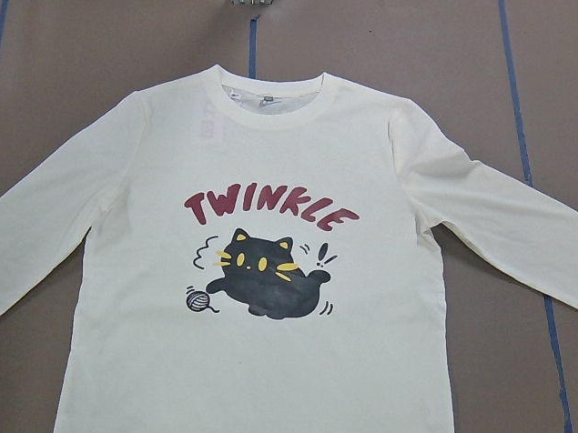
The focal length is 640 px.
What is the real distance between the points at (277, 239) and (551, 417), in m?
0.421
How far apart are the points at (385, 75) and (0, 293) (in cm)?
64.8
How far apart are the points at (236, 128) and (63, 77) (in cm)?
28.5
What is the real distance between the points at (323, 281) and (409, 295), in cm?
11.6
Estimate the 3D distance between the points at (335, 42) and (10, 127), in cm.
51.6
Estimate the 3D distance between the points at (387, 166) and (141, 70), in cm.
40.6
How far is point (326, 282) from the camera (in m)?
0.857
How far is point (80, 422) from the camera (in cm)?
79.0
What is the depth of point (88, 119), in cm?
95.1
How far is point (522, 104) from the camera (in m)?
0.974
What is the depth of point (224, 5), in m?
1.026
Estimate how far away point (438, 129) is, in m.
0.939
